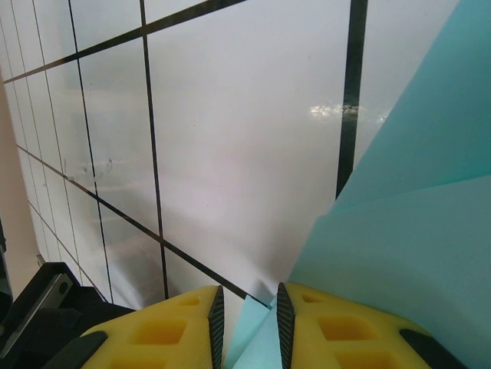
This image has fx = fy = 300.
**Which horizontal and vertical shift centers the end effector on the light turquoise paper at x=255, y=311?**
Right by 0.1 centimeters and down by 1.7 centimeters

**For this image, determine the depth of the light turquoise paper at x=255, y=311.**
11.0 centimeters

